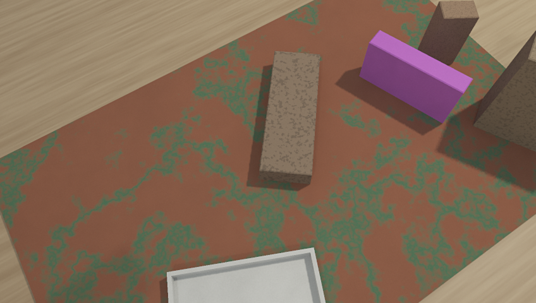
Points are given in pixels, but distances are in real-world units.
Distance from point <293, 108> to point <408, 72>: 101 mm
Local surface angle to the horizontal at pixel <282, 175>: 88°
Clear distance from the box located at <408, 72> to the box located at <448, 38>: 29 mm
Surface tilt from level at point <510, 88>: 90°
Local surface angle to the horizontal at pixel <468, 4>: 0°
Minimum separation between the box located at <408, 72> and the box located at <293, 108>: 39 mm
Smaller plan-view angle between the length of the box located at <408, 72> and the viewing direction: 51°
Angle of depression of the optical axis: 64°
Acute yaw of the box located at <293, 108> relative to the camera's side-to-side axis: 84°
